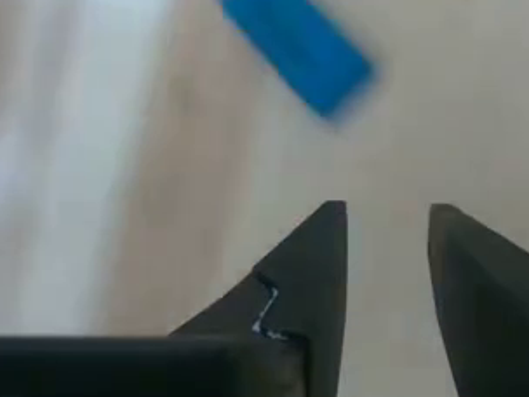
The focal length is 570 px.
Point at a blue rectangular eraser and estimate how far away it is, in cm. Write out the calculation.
Pixel: (324, 68)
Edges: (267, 60), (319, 11)
Span in pixels = √((319 − 267)² + (60 − 11)²) = 71 px
Actual span ≈ 2.0 cm
Distance from the camera = focal length × actual span / span in pixels = 570 × 2.0 / 71 = 16.1 cm
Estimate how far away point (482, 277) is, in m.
0.08
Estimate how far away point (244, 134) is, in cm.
16.8
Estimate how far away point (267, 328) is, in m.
0.06
